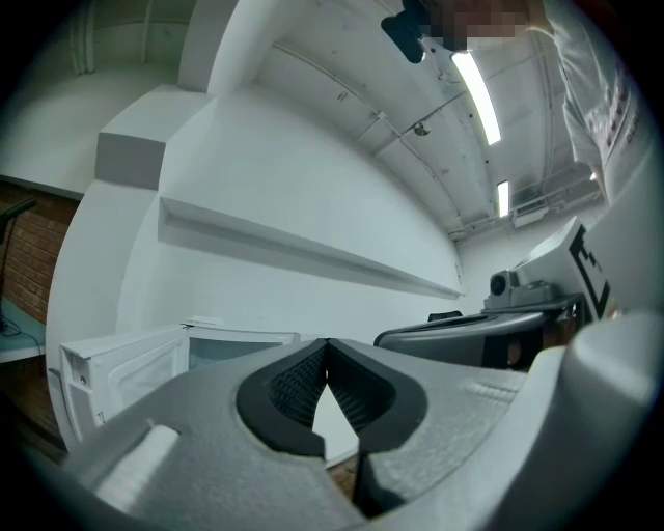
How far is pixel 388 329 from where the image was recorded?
1.33 meters

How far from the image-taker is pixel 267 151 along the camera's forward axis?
34.12 inches

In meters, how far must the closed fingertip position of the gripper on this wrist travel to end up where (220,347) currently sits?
0.60

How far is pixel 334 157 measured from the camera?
1309 mm

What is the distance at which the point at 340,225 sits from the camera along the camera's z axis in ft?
3.52

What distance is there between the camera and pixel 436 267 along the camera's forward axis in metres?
2.16

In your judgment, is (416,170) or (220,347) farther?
(416,170)

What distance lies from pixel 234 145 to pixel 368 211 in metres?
1.15

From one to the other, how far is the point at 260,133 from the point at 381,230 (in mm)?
1260

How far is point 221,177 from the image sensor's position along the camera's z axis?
25.52 inches

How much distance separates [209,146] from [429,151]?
2.83 m

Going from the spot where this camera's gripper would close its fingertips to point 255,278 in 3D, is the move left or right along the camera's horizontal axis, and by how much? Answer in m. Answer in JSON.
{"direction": "left", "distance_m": 0.408}

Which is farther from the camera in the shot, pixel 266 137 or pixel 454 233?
pixel 454 233

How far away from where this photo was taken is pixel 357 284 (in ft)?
4.06

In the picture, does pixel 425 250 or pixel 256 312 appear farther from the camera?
pixel 425 250

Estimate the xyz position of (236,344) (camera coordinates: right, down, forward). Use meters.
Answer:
(-0.304, 0.266, 0.427)

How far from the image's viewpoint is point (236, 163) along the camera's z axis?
0.72 meters

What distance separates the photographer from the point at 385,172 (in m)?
1.97

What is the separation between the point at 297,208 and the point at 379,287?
99.5 cm

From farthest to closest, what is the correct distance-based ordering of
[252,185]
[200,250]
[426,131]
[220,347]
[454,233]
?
[454,233], [426,131], [252,185], [200,250], [220,347]

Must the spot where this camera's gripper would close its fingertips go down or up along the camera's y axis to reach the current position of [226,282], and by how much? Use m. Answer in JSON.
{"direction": "down", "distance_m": 0.046}

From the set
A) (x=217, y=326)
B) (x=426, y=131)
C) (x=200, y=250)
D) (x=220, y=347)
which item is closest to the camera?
(x=217, y=326)

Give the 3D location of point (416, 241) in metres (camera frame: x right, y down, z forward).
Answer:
(1.129, -0.284, 1.884)

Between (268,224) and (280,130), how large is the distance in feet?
2.98

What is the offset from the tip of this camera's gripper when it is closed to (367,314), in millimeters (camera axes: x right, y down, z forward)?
(299, 372, 1112)

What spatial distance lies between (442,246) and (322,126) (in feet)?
9.89

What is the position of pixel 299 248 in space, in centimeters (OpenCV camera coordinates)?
(-19.8, -9.3, 99.4)
